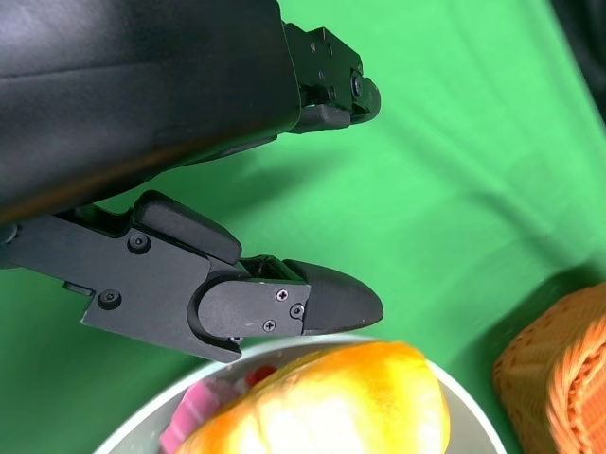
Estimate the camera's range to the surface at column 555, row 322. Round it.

0.27 m or so.

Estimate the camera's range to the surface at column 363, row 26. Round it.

0.27 m or so.

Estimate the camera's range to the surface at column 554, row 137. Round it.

0.32 m or so.

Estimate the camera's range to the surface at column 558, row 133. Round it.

0.33 m or so.

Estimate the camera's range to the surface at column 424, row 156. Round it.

0.28 m or so.

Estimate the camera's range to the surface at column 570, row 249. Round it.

0.32 m or so.

